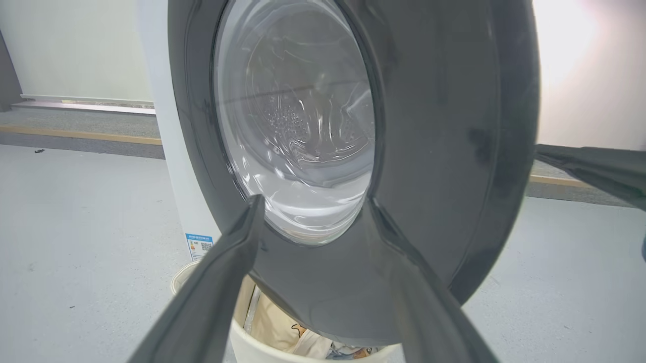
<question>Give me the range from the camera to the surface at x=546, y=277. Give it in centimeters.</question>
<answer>75.4</answer>
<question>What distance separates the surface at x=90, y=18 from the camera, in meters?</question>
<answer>1.128</answer>
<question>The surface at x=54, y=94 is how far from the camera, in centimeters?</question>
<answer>130.6</answer>
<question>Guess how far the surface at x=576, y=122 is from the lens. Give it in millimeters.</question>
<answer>1288</answer>
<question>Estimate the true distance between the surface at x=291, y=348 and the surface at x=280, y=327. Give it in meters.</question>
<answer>0.037</answer>
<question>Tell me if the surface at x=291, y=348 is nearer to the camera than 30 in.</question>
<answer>Yep</answer>
